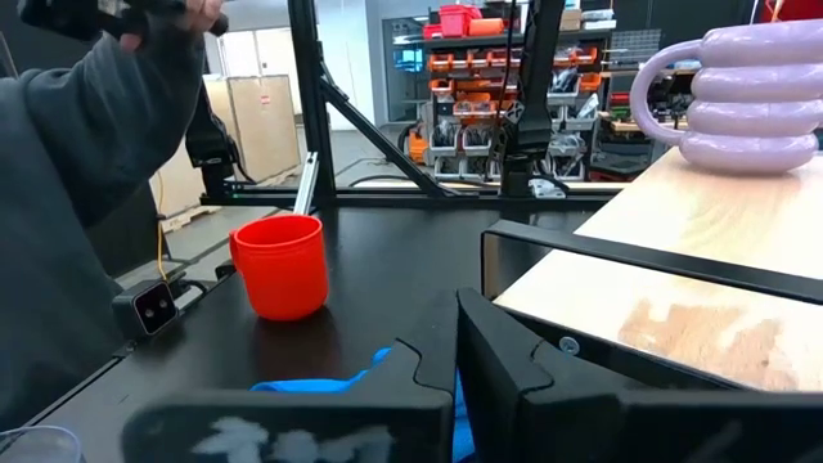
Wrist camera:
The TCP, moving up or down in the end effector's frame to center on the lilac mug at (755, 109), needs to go 3.4 centimeters up.
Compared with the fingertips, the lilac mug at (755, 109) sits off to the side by 23.9 centimeters right.
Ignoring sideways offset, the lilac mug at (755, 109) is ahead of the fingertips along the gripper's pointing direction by 21.7 centimeters.
